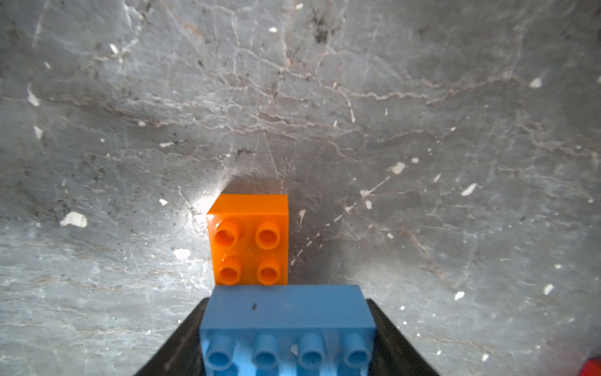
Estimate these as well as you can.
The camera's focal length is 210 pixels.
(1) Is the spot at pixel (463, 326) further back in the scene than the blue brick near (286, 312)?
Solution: yes
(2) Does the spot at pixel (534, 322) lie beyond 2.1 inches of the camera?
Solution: yes
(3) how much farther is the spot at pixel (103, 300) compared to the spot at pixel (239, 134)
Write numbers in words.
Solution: one inch
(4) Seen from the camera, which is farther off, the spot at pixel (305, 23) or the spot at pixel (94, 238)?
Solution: the spot at pixel (94, 238)
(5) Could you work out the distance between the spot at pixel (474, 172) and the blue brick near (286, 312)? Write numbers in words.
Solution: four inches
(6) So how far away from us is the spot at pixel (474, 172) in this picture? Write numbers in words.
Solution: four inches
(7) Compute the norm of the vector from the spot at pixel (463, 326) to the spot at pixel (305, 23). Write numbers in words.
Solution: seven inches
